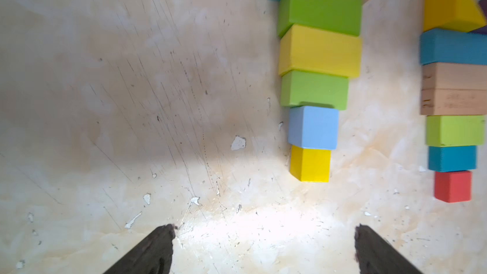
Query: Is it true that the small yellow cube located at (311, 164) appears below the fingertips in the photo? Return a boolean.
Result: false
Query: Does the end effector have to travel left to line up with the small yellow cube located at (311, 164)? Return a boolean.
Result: false
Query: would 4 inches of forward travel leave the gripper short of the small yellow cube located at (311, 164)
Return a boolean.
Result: false
